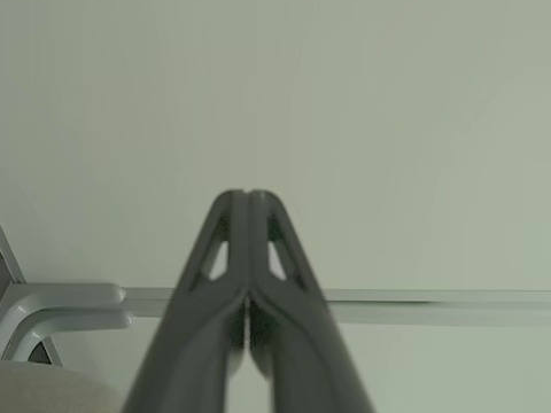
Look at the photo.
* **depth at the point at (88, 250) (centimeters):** 82.2
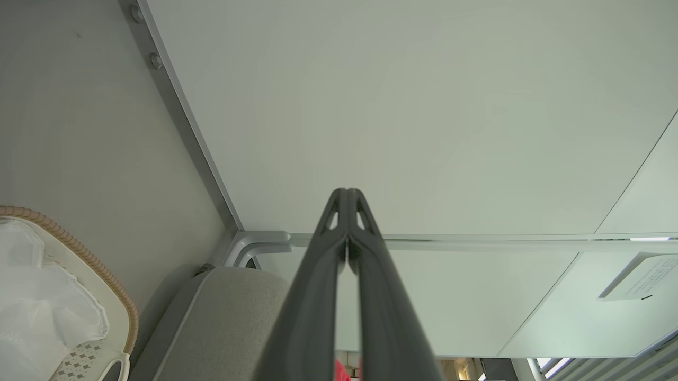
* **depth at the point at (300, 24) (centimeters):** 49.0
